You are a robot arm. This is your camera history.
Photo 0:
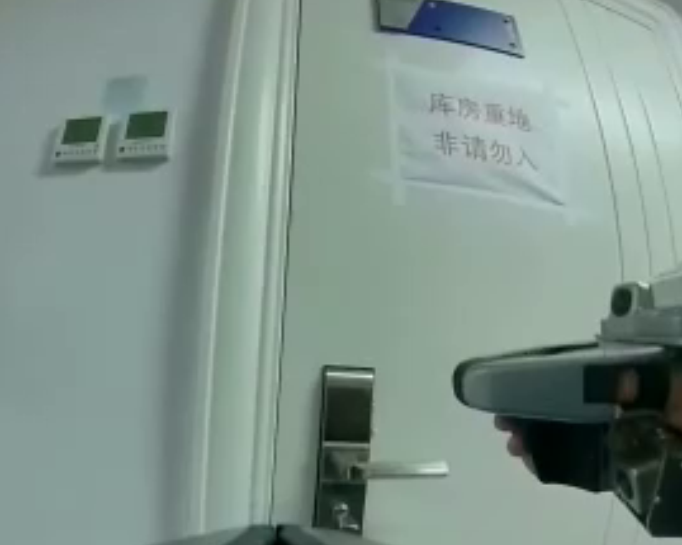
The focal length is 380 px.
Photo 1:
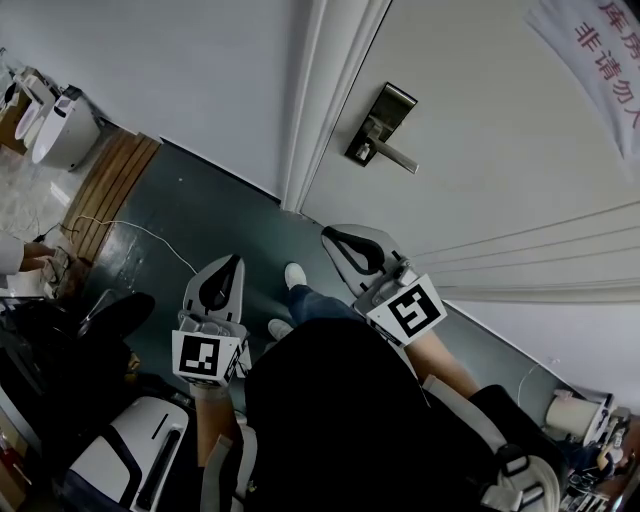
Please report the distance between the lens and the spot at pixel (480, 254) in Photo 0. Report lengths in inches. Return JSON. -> {"value_in": 23.1}
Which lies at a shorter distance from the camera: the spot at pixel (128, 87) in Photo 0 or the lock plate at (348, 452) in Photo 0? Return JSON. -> {"value": "lock plate at (348, 452) in Photo 0"}
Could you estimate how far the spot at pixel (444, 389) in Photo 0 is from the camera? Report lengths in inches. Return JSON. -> {"value_in": 20.9}
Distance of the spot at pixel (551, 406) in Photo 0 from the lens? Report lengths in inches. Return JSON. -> {"value_in": 6.9}
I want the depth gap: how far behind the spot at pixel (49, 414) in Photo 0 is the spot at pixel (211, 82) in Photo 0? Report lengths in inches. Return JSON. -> {"value_in": 6.4}
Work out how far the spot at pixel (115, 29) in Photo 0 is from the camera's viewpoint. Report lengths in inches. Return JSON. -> {"value_in": 23.4}
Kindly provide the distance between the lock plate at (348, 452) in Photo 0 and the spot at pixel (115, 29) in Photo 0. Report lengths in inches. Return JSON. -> {"value_in": 32.6}
